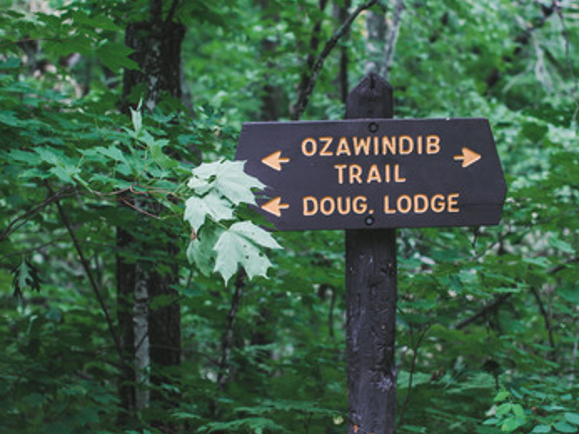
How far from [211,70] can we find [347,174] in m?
7.40

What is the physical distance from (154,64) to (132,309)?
4.62 ft

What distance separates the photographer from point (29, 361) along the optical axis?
4387 mm

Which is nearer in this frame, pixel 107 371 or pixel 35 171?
pixel 35 171

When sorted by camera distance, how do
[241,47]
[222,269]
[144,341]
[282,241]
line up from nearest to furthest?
[222,269]
[144,341]
[282,241]
[241,47]

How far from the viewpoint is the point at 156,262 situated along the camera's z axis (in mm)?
4405

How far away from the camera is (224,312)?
16.8ft

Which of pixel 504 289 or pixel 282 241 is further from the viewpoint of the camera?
pixel 282 241

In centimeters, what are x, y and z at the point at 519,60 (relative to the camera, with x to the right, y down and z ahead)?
(330, -224, 1162)

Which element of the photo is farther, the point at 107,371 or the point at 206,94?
the point at 206,94

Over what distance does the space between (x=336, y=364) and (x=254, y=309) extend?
5.85ft

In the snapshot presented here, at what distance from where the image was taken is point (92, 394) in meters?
4.12

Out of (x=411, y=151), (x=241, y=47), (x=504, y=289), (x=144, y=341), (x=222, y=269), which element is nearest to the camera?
(x=222, y=269)

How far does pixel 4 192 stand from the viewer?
14.5ft

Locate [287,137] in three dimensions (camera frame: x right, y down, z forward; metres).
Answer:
(0.00, -0.29, 3.06)

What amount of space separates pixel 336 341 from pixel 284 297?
0.43 meters

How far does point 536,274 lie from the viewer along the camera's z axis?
159 inches

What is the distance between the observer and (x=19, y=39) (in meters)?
3.11

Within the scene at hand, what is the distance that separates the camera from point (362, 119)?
10.1 ft

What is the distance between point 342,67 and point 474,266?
13.2 feet

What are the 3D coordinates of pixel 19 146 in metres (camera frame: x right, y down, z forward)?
(-1.07, -0.28, 3.47)

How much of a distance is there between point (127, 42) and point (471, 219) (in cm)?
279

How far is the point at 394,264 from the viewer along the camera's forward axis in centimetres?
321
